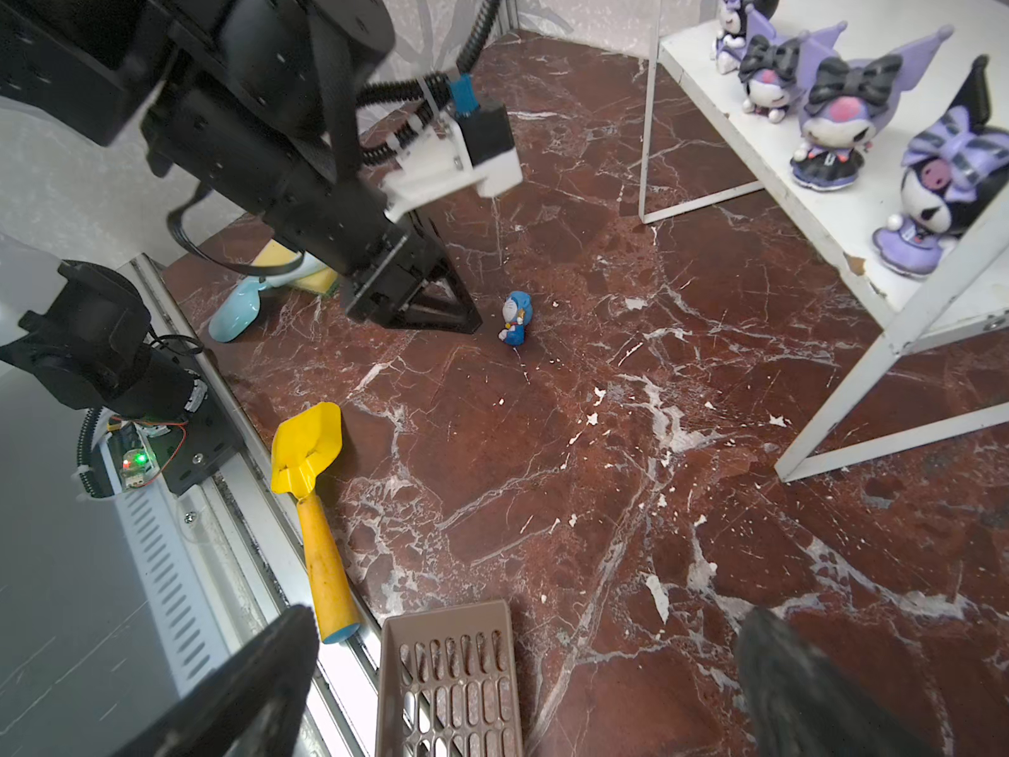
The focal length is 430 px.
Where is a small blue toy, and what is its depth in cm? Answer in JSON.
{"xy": [518, 306], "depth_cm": 40.3}
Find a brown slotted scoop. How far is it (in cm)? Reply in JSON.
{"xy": [446, 705], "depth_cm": 27.6}
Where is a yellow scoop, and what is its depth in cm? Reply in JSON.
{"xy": [307, 443], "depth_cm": 37.2}
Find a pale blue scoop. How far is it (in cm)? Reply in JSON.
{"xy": [236, 313], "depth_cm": 48.7}
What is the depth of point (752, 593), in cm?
28.0
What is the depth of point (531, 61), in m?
0.704
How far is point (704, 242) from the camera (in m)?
0.438
